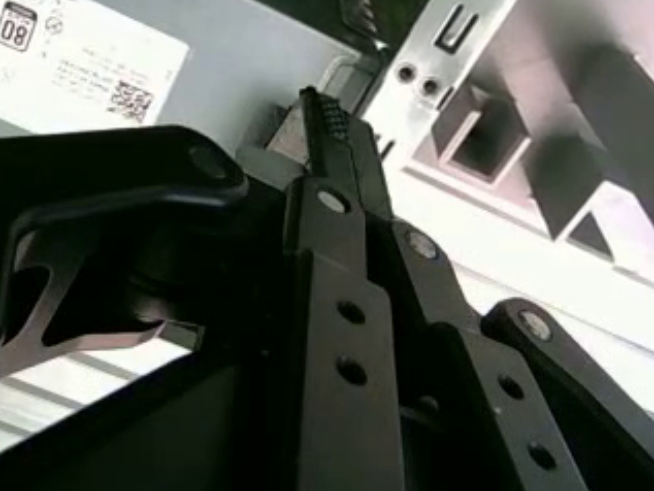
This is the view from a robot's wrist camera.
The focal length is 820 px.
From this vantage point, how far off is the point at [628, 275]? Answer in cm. 45.3 centimeters
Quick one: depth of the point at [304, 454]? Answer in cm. 7.3 centimeters
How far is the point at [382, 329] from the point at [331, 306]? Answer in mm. 7 millimeters
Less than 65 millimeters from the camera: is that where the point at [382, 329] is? nope
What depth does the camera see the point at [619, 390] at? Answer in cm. 11.6 centimeters
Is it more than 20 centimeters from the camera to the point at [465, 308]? nope
